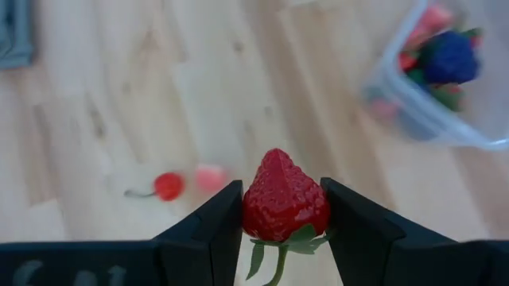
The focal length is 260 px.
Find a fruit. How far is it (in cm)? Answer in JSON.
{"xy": [448, 60], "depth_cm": 24.4}
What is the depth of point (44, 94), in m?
0.24
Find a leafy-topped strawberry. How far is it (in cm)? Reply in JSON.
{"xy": [285, 203], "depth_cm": 8.1}
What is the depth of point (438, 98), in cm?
25.6
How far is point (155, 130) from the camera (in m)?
0.25
